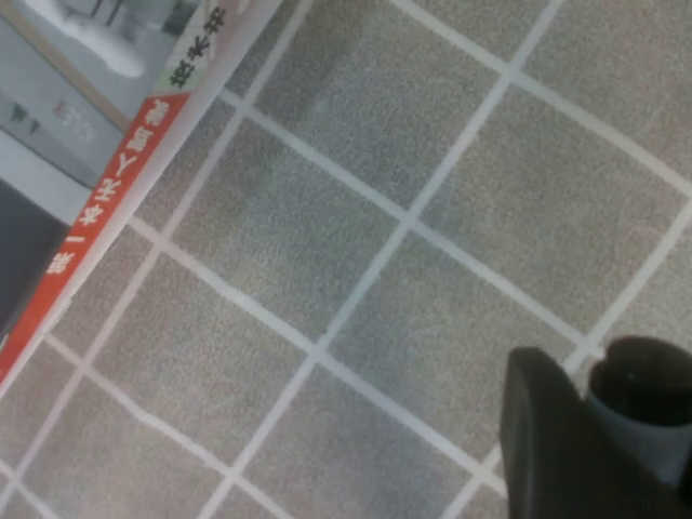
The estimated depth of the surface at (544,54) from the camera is 146 mm.
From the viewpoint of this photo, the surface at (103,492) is 178 mm away.
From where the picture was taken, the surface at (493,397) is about 154 mm away.
